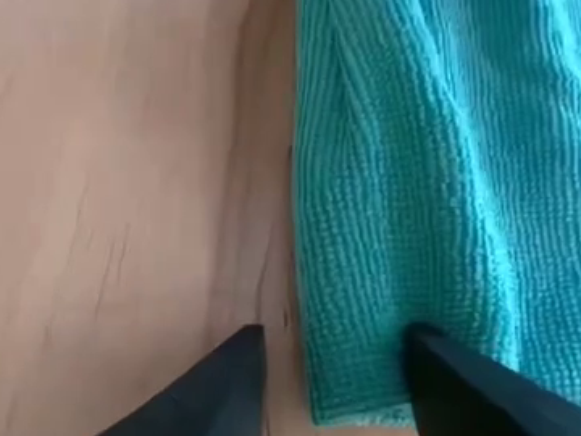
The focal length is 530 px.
Looking down the gripper's axis, how far ahead of the tips is the teal towel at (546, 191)? ~2.2 centimetres
Which way is the teal towel from the fingertips, left or right, and how far? 4.9 centimetres right
